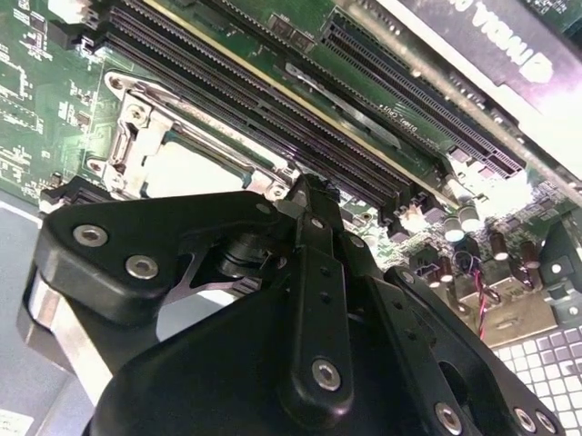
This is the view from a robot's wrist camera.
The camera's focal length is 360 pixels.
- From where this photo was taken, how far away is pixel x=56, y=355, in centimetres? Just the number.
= 7.7
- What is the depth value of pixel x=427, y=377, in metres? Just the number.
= 0.071
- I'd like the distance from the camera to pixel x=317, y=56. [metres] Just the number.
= 0.126
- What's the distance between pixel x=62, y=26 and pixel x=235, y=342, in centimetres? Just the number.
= 11.7
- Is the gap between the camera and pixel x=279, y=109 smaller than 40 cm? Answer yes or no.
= Yes
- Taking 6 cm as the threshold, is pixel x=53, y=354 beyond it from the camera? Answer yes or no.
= Yes
